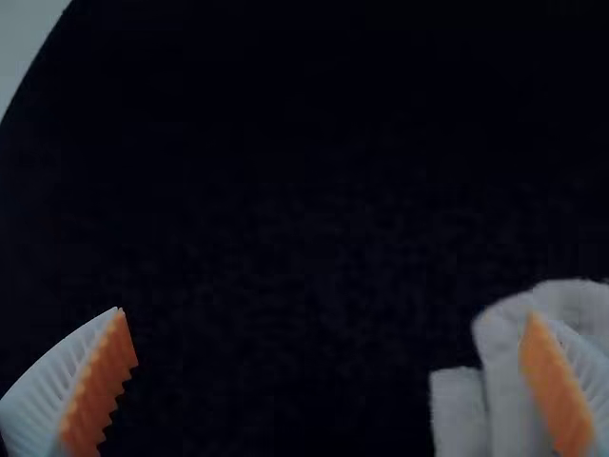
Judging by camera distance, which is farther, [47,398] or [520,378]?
[520,378]

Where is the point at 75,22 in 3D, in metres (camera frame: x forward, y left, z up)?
(0.307, 0.187, 0.157)

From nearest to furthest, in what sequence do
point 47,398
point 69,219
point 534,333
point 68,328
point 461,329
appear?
point 47,398
point 534,333
point 461,329
point 68,328
point 69,219

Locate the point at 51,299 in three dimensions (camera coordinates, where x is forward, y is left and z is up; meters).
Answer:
(0.193, 0.120, -0.026)

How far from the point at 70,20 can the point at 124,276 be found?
241 mm

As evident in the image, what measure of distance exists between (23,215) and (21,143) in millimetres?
58

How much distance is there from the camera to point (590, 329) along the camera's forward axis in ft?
0.428

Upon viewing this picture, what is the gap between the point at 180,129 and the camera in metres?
0.226

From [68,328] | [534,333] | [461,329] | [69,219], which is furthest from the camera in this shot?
[69,219]

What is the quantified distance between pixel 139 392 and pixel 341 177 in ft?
0.363

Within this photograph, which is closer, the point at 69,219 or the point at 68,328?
the point at 68,328

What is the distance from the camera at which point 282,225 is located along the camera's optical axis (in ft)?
0.632

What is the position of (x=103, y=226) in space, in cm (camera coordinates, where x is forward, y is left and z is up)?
(20.7, 9.9, 0.5)

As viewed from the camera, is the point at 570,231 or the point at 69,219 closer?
the point at 570,231

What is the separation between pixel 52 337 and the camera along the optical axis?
0.604 feet

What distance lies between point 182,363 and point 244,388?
0.025 m

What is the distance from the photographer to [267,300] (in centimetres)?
17.9

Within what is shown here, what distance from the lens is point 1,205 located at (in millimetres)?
227

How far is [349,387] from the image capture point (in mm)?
160

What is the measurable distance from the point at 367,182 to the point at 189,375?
0.096 metres

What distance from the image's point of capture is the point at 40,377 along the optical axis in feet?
0.288

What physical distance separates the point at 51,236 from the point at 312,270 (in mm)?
126

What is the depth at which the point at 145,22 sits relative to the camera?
0.920ft
